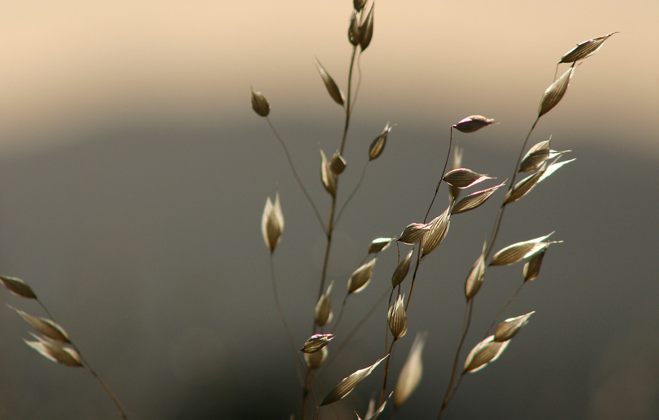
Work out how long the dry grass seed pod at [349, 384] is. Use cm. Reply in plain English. 1.1 cm, roughly.
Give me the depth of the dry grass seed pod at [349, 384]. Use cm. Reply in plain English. I'd say 7.3 cm.
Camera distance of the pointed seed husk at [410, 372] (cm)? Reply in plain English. Depth: 6.7 cm.
